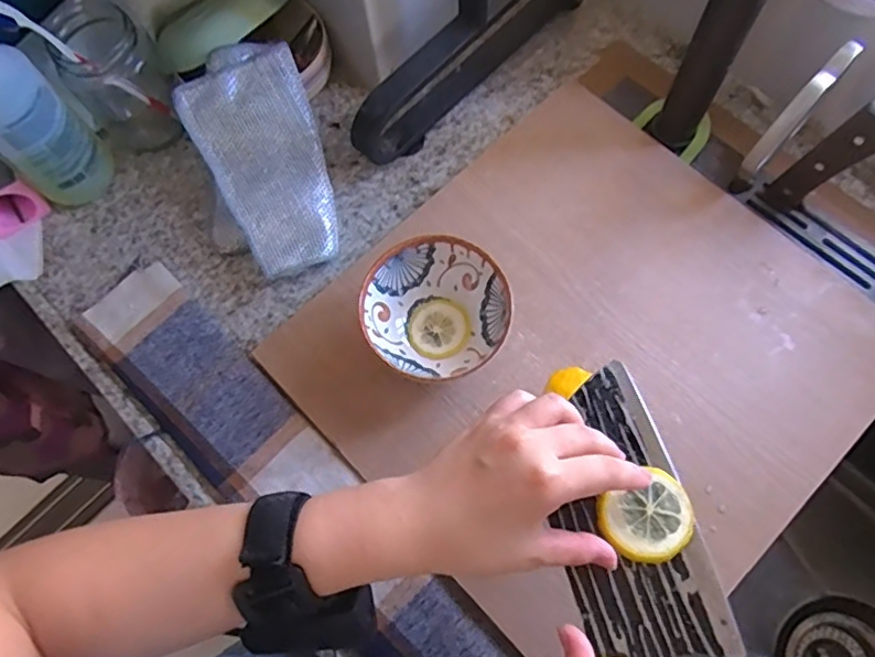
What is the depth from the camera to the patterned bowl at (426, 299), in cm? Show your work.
Edge pixels: (357, 307), (512, 307)
Real span parallel to the image plane ~ 12.0 cm
Span in pixels = 512 - 357 = 155 px
Focal length ~ 610 px
Distance from the camera = focal length * real span / span in pixels = 610 * 12.0 / 155 = 47.2 cm
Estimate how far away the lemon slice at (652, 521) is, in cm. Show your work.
Edge pixels: (606, 540), (685, 491)
Real span parallel to the image plane ~ 5.3 cm
Span in pixels = sqrt((685 - 606)**2 + (540 - 491)**2) = 93 px
Distance from the camera = focal length * real span / span in pixels = 610 * 5.3 / 93 = 34.8 cm
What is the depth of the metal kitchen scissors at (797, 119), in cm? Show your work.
Edge pixels: (856, 41), (731, 191)
Real span parallel to the image plane ~ 15.4 cm
Span in pixels = sqrt((856 - 731)**2 + (191 - 41)**2) = 195 px
Distance from the camera = focal length * real span / span in pixels = 610 * 15.4 / 195 = 48.2 cm
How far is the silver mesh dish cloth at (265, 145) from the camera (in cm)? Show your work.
Edge pixels: (218, 48), (301, 271)
Real span parallel to the image plane ~ 20.3 cm
Span in pixels = sqrt((301 - 218)**2 + (271 - 48)**2) = 238 px
Distance from the camera = focal length * real span / span in pixels = 610 * 20.3 / 238 = 52.0 cm
